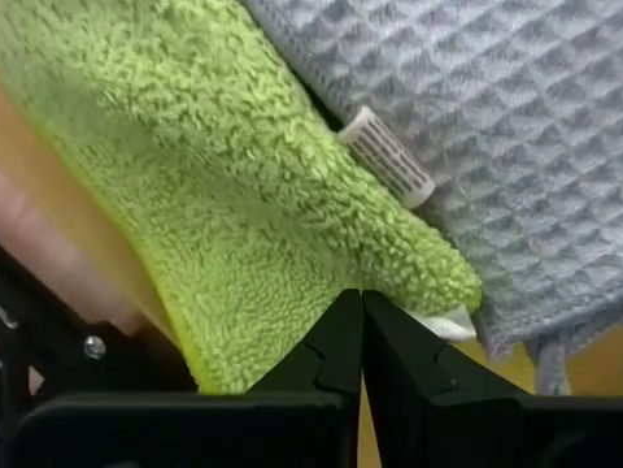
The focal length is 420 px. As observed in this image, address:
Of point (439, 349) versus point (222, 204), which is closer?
point (439, 349)

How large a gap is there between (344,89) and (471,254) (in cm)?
5.3

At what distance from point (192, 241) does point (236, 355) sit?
3.5 centimetres

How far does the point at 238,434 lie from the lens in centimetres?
3.4

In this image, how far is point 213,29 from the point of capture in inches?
4.13

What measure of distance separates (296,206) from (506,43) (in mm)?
62

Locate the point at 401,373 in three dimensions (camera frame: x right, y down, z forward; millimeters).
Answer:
(15, 23, 68)

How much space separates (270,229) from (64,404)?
0.269 feet

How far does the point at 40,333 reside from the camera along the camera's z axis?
0.624 ft

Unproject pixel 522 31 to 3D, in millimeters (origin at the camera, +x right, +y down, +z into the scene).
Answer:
(48, -46, 94)

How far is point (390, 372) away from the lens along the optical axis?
7.4cm

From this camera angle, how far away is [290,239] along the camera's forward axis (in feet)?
0.369

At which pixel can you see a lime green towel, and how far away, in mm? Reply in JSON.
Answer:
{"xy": [235, 195], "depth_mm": 112}

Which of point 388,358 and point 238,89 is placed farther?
point 238,89

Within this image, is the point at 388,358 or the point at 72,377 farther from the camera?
the point at 72,377

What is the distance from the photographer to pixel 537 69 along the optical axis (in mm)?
95

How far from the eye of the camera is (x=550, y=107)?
9.6 centimetres

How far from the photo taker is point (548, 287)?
0.105m

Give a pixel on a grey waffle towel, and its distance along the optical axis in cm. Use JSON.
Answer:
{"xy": [561, 157], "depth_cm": 9.8}
